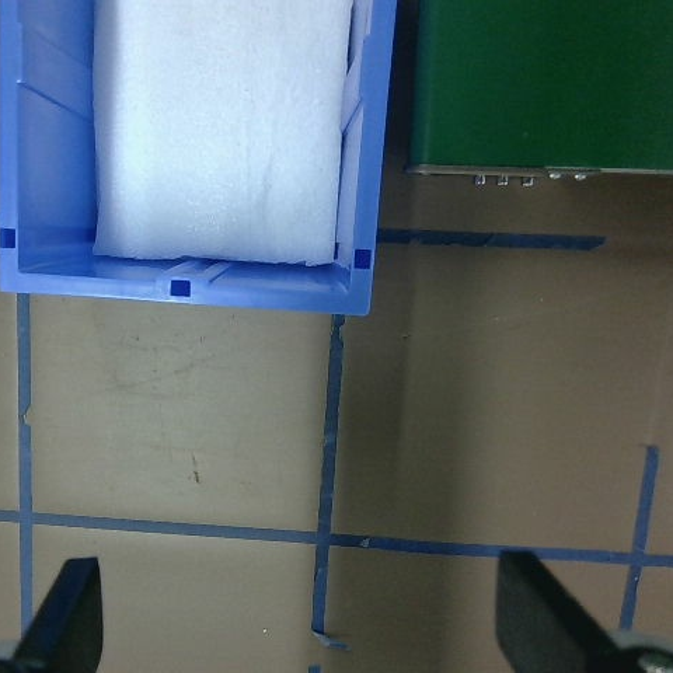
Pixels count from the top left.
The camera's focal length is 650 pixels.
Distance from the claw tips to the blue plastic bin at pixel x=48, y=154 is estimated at 12 in.
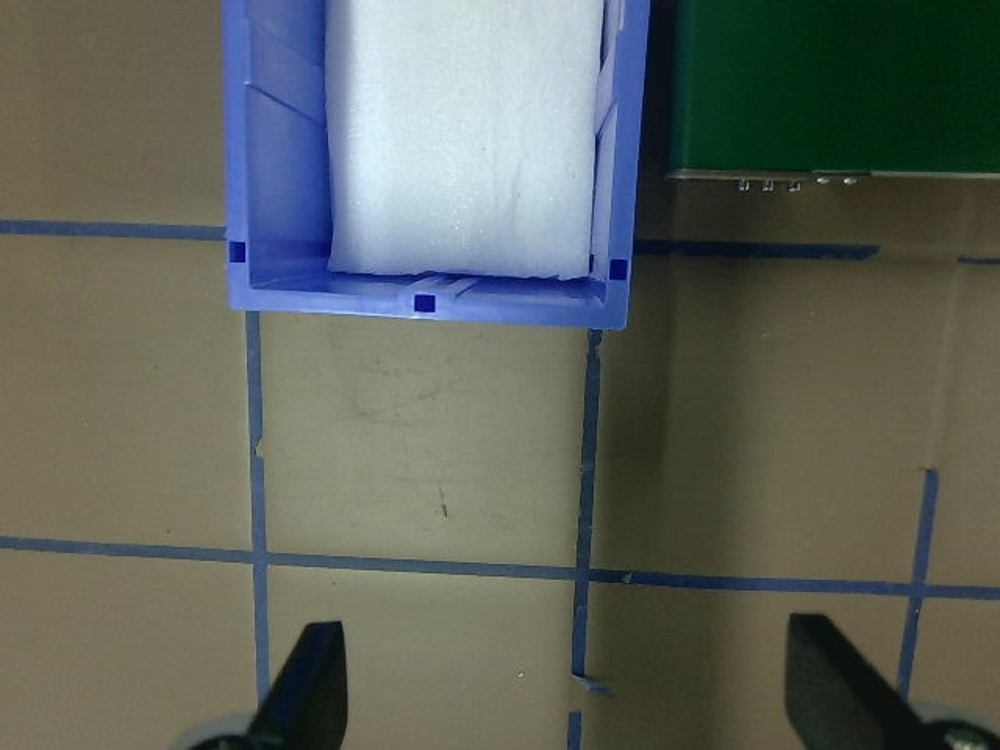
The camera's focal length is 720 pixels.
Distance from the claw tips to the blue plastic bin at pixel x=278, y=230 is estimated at 12 in.
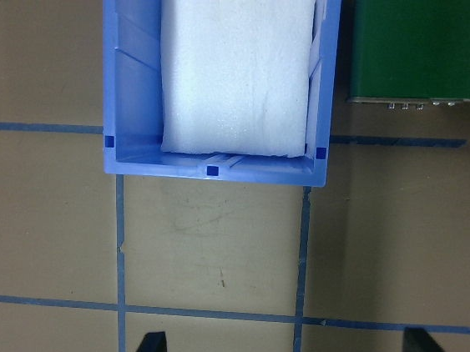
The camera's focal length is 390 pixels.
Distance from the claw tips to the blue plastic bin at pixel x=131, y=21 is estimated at 13 in.
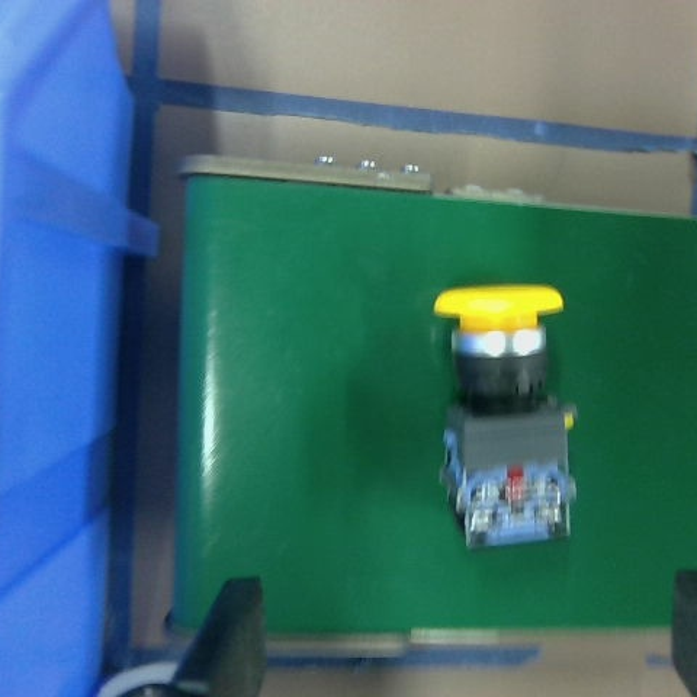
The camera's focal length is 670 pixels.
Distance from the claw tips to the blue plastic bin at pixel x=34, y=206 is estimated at 5 in.
